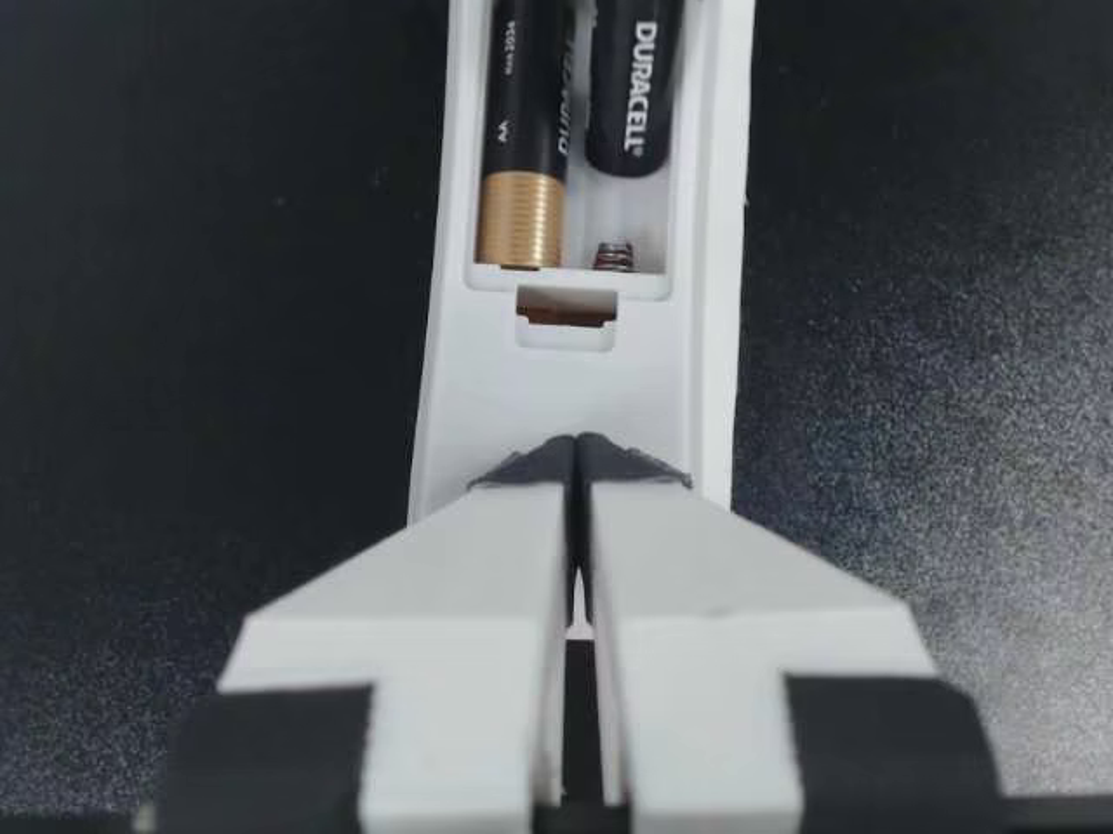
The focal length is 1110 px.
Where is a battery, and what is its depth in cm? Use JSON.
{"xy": [527, 131], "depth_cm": 18.4}
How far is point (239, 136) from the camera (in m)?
0.203
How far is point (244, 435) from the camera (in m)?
0.198
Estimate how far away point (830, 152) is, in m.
0.205
